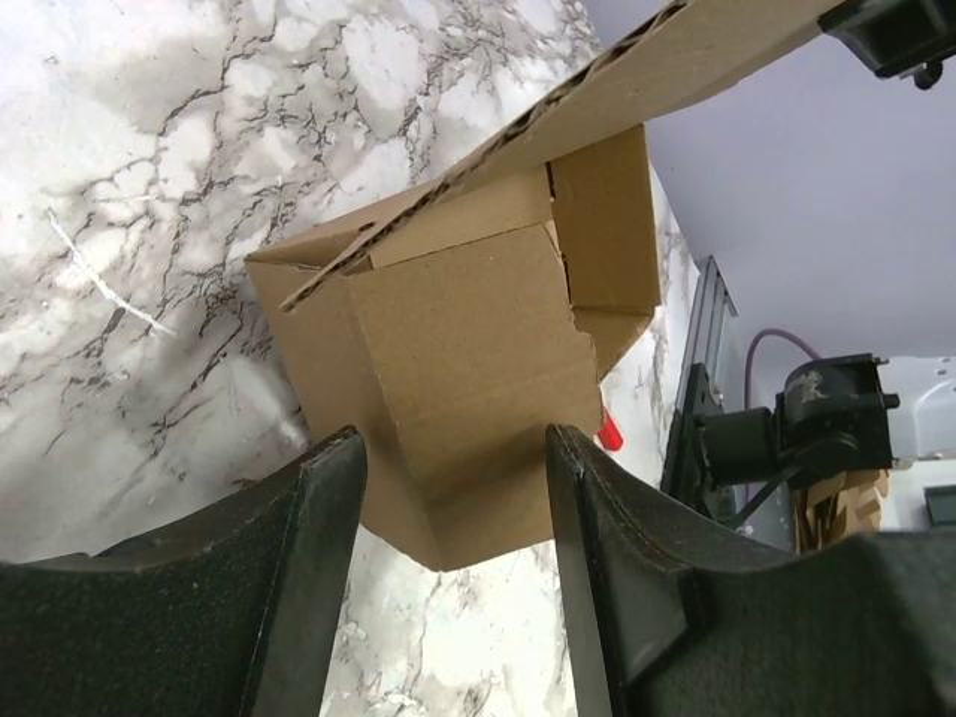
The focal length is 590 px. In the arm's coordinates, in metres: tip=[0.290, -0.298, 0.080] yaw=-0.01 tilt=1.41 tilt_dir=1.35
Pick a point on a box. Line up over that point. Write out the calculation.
Box: at (426, 329)
Where the gripper would land: (455, 439)
Gap right in the picture ≈ -0.023 m
Gap up in the picture ≈ 0.018 m
Picture right, in the arm's axes = (cos(yaw), sin(yaw)) = (cos(-0.01), sin(-0.01)) = (1.000, -0.010)
Picture up, in the arm's axes = (-sin(yaw), cos(yaw)) = (0.010, 1.000)
Move = gap right × picture right + gap up × picture up = -0.023 × (1.000, -0.010) + 0.018 × (0.010, 1.000) = (-0.023, 0.018) m
Target = tip + move = (0.290, -0.298) + (-0.023, 0.018) = (0.267, -0.280) m
Distance to move = √((-0.023)² + 0.018²) = 0.029 m
Lined up before moving (within 0.02 m)? 0.029 ≥ 0.02, so no
